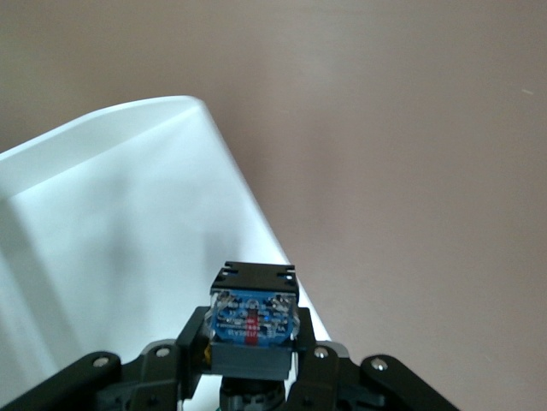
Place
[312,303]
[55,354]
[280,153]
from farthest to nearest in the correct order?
[280,153] → [312,303] → [55,354]

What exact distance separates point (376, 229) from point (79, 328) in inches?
12.44

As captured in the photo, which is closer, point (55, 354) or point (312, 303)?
point (55, 354)

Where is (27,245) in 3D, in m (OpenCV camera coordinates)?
(-0.222, 0.034, 0.293)

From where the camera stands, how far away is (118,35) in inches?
16.02

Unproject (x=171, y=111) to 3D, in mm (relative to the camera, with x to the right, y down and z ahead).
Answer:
(-98, -90, 311)

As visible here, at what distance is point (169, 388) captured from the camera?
0.304 feet

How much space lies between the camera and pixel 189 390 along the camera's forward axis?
0.402 feet

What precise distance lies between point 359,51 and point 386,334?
0.341 metres

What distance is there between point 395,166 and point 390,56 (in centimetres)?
14.3

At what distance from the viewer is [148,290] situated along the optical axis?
303 millimetres

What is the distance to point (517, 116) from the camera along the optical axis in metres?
0.409

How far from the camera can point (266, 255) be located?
1.038ft

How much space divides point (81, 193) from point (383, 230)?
0.317 metres

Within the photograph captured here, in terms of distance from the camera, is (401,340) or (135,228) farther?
(401,340)

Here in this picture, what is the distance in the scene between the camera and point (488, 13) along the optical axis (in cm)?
43.0

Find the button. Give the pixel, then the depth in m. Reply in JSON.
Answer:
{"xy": [254, 316], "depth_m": 0.126}

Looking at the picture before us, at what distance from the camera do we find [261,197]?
1.251 feet
